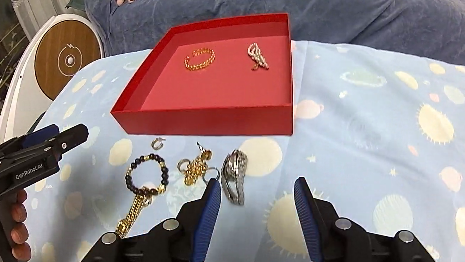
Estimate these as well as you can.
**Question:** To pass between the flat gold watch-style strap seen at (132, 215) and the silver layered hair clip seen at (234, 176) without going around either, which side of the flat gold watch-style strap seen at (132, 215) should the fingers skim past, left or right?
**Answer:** Right.

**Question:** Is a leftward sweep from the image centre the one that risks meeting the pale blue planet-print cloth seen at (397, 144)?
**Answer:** No.

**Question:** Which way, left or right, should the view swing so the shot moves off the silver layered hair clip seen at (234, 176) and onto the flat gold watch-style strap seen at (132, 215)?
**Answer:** Left.

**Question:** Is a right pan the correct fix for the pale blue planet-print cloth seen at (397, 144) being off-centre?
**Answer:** Yes.

